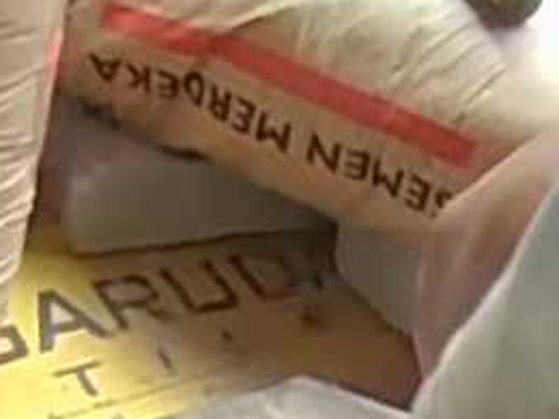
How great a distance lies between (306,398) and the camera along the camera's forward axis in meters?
0.93

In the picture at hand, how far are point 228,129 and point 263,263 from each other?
15.5 cm

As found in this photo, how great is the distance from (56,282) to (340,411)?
0.795 ft

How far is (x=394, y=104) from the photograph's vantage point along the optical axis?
3.033 feet

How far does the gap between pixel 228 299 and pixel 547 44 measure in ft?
1.04

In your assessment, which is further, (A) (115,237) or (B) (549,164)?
(A) (115,237)

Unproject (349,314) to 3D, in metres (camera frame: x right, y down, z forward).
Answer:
(0.053, 0.080, 1.075)

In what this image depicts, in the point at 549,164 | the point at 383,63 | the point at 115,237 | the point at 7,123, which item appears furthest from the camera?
the point at 115,237

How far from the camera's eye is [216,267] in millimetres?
1096

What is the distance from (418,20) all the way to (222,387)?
28.1 centimetres

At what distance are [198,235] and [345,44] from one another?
0.768ft

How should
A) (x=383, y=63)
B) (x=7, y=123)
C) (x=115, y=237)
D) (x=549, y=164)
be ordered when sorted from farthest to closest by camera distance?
(x=115, y=237) > (x=383, y=63) > (x=7, y=123) > (x=549, y=164)

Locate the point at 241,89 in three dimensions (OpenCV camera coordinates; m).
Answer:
(-0.026, -0.083, 0.976)

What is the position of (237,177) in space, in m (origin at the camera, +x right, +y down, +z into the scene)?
(-0.031, -0.025, 1.078)

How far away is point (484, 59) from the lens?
91.6cm

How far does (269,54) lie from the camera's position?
0.96 meters

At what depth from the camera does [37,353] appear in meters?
0.98

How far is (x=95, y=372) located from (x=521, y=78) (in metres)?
0.34

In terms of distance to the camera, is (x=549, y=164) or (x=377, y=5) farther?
(x=377, y=5)

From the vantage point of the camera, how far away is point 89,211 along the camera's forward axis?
3.391ft

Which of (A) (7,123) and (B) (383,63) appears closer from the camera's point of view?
(A) (7,123)

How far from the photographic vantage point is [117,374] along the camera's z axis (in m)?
0.97

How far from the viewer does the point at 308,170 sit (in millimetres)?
981
